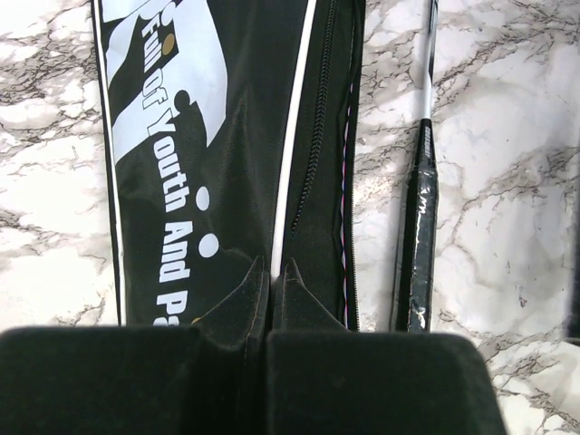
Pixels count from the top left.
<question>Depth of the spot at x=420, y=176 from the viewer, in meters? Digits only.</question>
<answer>0.263</answer>
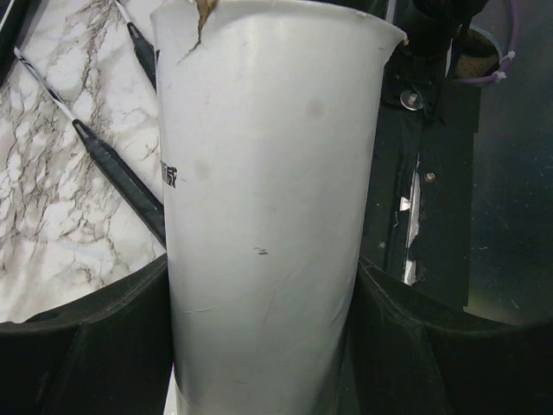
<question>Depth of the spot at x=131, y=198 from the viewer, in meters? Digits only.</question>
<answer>0.331</answer>
